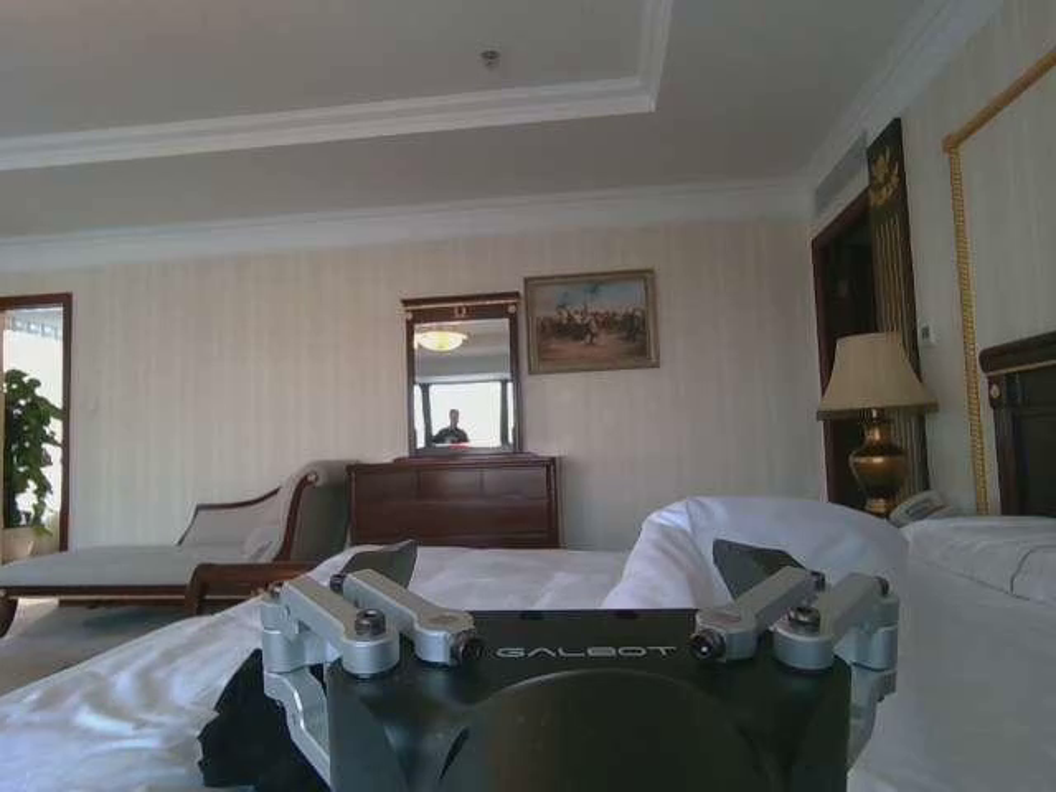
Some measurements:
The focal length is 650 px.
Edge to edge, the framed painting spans 2.5 ft.
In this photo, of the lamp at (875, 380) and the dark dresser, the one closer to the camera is the lamp.
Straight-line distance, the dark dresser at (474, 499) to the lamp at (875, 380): 6.5 ft.
